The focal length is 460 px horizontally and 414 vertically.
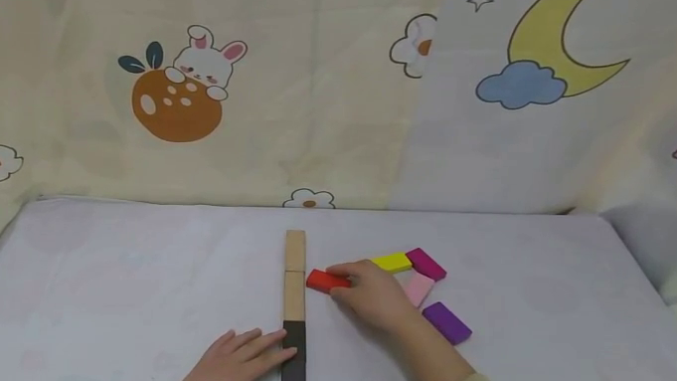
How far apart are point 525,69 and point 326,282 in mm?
404

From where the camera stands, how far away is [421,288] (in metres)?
0.674

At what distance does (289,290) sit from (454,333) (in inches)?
8.78

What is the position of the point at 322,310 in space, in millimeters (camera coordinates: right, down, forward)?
(-22, 183, 635)

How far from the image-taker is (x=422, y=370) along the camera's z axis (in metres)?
0.518

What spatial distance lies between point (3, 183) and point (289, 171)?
0.469 meters

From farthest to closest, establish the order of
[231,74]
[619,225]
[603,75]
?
1. [619,225]
2. [603,75]
3. [231,74]

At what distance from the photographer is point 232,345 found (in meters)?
0.557

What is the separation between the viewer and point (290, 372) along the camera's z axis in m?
0.558

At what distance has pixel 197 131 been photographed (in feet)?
2.165

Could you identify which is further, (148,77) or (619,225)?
(619,225)

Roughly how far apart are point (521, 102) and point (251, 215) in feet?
1.434

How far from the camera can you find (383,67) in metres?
0.620

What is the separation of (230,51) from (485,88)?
1.116 ft

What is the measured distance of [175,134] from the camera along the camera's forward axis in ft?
2.180

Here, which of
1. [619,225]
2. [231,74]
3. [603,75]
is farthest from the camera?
[619,225]

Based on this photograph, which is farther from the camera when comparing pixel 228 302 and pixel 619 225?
pixel 619 225

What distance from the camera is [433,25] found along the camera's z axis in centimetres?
59.5

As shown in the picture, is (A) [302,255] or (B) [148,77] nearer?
(B) [148,77]

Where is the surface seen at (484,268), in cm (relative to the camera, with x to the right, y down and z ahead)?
(21.1, 12.9, 73.0)

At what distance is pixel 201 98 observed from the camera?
610 millimetres

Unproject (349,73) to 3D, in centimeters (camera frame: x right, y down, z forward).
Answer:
(1.1, -16.9, 62.3)

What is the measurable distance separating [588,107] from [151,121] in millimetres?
641
